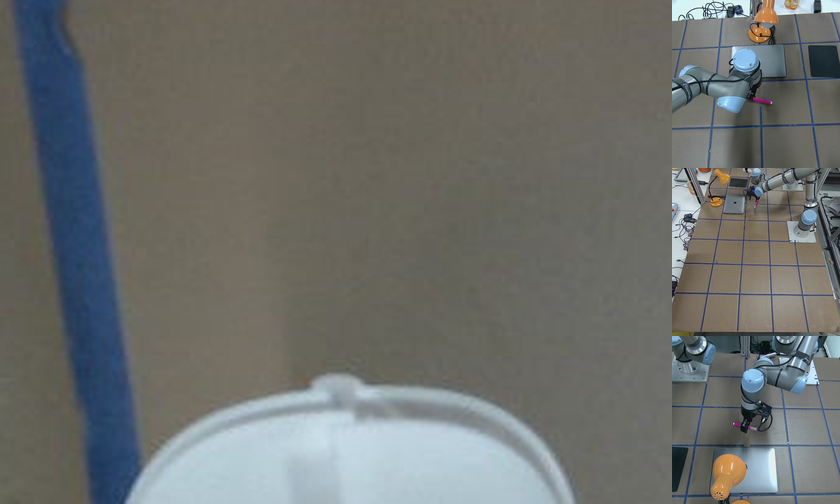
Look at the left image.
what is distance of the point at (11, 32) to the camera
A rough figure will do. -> 0.19 metres
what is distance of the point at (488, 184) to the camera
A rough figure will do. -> 0.21 metres
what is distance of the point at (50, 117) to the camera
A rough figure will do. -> 0.19 metres
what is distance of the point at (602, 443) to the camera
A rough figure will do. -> 0.21 metres
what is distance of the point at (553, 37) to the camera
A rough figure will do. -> 0.20 metres
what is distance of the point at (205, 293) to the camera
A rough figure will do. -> 0.20 metres
